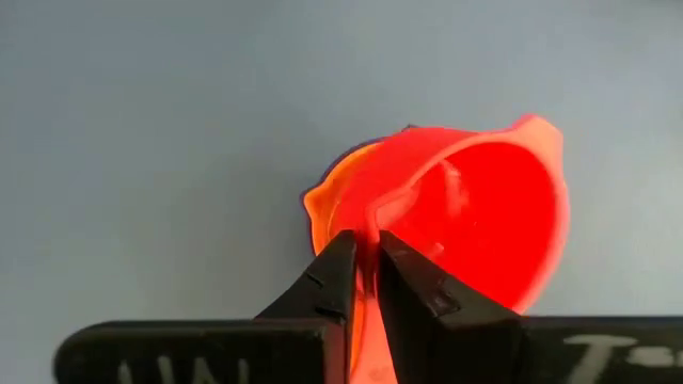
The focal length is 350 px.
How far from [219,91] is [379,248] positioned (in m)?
0.158

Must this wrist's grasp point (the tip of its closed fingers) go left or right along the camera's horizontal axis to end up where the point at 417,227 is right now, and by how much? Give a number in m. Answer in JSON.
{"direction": "right", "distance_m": 0.026}

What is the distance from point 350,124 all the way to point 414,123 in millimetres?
42

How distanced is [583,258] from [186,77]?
272 millimetres

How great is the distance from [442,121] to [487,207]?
9.7cm

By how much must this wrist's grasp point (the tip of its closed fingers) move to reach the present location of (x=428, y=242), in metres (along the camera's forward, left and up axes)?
(0.042, -0.030, -0.002)

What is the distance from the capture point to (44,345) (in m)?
0.172

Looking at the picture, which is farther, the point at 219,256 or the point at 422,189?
the point at 219,256

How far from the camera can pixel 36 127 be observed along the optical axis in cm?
18.9

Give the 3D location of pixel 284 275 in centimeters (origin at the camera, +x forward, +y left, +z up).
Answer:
(19.4, 2.8, -4.5)

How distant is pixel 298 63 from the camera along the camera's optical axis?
21.7 cm

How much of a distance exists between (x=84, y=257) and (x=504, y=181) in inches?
8.11

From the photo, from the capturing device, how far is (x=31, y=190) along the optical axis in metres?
0.183

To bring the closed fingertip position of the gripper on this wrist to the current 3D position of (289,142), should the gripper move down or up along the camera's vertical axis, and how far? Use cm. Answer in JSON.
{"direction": "up", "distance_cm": 5.0}

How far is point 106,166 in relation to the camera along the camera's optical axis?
0.190m

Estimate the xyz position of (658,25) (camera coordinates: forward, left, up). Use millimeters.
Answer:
(267, -250, 131)

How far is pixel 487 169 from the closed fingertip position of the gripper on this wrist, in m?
0.066

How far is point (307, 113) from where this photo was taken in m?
0.212

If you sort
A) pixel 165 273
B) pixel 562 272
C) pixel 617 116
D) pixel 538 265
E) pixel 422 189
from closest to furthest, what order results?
1. pixel 538 265
2. pixel 422 189
3. pixel 165 273
4. pixel 562 272
5. pixel 617 116

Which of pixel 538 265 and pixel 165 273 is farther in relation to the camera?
pixel 165 273

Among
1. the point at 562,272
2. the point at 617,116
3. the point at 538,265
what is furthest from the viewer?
the point at 617,116

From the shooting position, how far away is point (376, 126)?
218mm

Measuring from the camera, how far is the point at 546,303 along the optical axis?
213mm

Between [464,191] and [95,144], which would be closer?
[464,191]

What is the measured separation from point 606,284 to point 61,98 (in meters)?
0.347

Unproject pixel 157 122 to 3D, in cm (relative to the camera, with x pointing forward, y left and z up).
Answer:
(19.8, 10.1, 4.2)

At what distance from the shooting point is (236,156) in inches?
7.94
